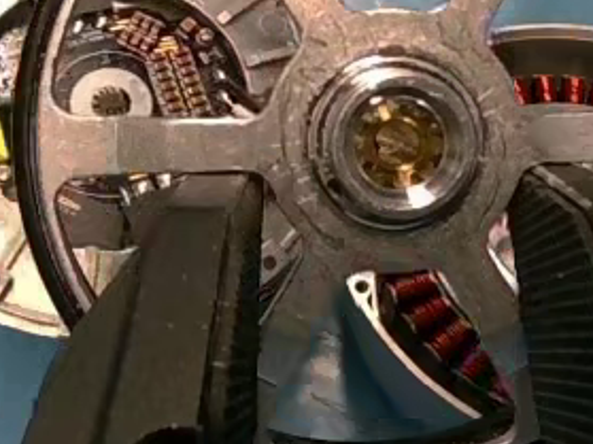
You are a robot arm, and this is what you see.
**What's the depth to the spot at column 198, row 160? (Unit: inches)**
Looks like 3.8 in.

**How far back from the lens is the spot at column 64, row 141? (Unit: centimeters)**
The spot at column 64, row 141 sits about 9.8 cm away.

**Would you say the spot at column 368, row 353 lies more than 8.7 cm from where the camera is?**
Yes.

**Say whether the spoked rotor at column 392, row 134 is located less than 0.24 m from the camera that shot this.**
Yes.

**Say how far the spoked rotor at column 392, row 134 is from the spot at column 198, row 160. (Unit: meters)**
Roughly 0.023 m.

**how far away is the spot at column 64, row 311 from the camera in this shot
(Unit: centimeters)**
Roughly 11.9 cm.

